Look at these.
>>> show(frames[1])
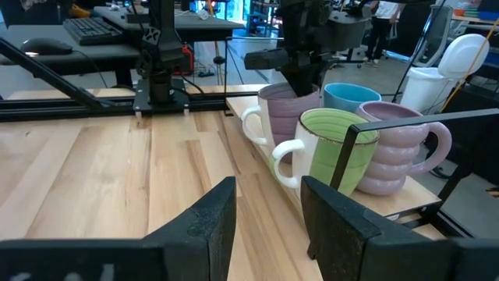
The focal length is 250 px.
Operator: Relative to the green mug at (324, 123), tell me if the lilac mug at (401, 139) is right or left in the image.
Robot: right
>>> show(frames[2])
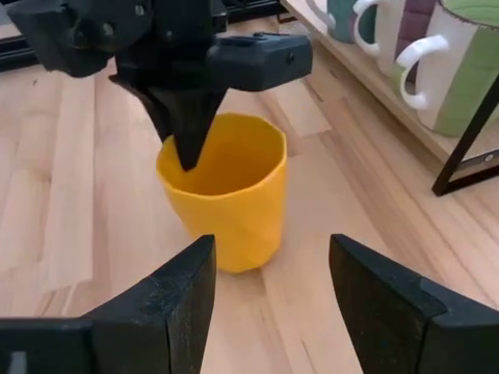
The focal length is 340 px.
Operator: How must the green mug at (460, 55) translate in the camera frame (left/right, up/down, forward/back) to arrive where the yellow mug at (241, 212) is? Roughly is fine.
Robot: 160 mm to the left / 112 mm down / 30 mm back
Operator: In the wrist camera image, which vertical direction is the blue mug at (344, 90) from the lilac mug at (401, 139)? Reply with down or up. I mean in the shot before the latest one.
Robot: up
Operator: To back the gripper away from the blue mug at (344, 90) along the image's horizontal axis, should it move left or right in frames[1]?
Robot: left
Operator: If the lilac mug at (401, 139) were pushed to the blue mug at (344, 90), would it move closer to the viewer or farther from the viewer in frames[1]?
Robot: farther
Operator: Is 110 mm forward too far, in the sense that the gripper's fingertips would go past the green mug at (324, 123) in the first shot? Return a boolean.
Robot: false
